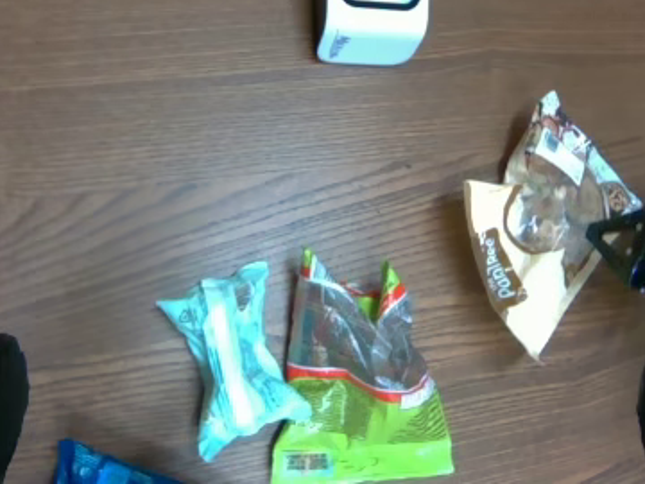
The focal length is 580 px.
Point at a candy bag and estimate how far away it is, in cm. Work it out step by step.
Position in the image: (253, 400)
Edges: (209, 280), (254, 431)
Apparent size = sqrt((254 - 209)^2 + (431 - 280)^2) = 158 px
Actual size: about 10.9 cm
Distance = focal length * actual size / apparent size = 580 * 10.9 / 158 = 40.0 cm
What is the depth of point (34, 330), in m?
0.419
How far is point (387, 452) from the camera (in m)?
0.438
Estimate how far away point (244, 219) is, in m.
0.477
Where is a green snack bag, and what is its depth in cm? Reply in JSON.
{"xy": [371, 436], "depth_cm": 42.8}
